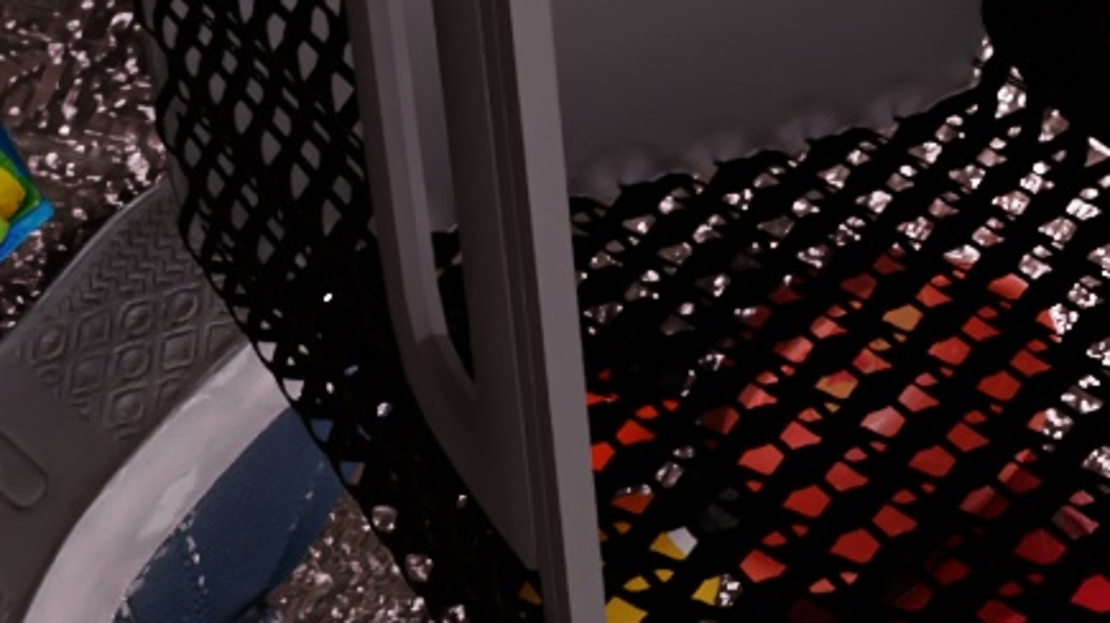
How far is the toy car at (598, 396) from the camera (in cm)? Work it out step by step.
Edges: (432, 338), (656, 442)
Actual size ~ 7.1 cm
Size in pixels = sqrt((656 - 432)**2 + (442 - 338)**2) = 247 px
Focal length ~ 2340 px
Depth = focal length * actual size / size in pixels = 2340 * 7.1 / 247 = 67.3 cm
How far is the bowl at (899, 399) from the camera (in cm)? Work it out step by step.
Edges: (703, 416), (1042, 416)
Actual size ~ 10.8 cm
Size in pixels = 1042 - 703 = 339 px
Depth = focal length * actual size / size in pixels = 2340 * 10.8 / 339 = 74.5 cm
